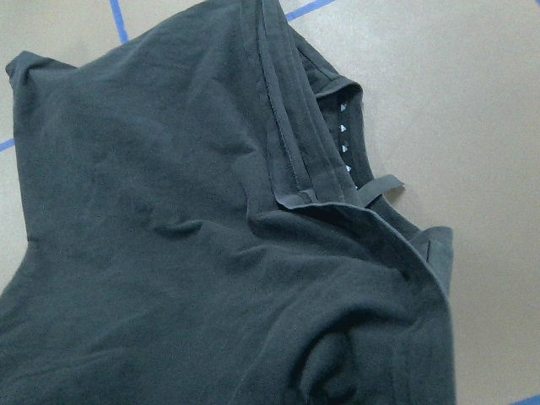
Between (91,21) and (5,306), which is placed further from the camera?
(91,21)

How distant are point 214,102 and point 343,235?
0.179 meters

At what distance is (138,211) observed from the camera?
36.8 centimetres

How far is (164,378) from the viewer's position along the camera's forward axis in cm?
31.4

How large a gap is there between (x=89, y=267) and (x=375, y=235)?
26.3 centimetres

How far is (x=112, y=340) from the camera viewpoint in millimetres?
336

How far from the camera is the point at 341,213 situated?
1.011 feet

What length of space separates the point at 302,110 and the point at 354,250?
5.22 inches

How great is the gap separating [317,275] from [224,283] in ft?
0.266

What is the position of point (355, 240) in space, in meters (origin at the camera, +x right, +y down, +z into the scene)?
(0.068, 0.031, 0.314)

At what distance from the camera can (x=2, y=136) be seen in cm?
45.4

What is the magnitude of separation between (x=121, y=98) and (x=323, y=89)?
20.6 centimetres

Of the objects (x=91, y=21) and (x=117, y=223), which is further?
(x=91, y=21)

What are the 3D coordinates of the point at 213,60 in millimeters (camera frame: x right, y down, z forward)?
(-58, -141, 390)

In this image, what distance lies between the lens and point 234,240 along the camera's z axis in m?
0.340

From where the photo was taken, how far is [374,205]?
0.326 meters

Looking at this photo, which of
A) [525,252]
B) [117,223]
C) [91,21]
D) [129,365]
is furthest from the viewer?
[91,21]

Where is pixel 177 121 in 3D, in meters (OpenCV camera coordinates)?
(-0.092, -0.079, 0.386)

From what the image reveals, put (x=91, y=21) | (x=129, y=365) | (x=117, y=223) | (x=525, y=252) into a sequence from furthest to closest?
(x=91, y=21) > (x=117, y=223) > (x=129, y=365) > (x=525, y=252)

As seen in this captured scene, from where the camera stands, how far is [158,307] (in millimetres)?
338

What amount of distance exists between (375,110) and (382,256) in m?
0.140

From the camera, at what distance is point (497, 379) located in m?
0.285
